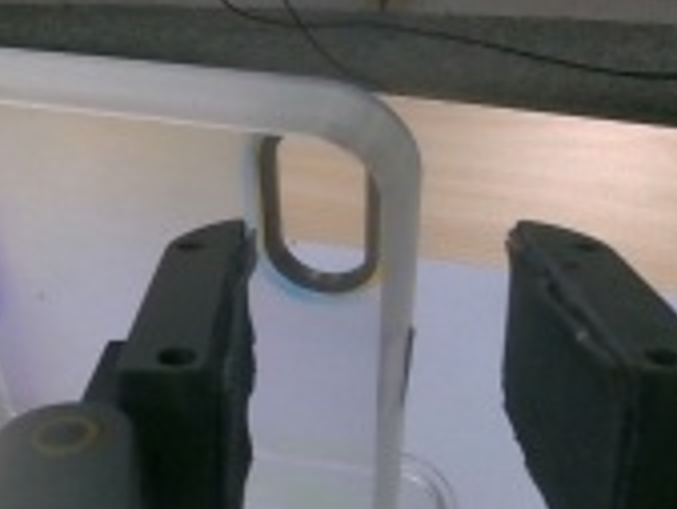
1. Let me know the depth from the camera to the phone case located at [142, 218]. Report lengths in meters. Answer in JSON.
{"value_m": 0.104}
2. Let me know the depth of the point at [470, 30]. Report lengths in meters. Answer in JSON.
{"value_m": 1.528}
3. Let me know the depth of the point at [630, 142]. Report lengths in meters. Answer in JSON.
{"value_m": 0.345}
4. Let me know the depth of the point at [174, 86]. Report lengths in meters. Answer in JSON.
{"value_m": 0.105}
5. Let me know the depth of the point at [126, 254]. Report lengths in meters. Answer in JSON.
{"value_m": 0.113}
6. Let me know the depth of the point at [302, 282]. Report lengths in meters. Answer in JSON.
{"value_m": 0.126}
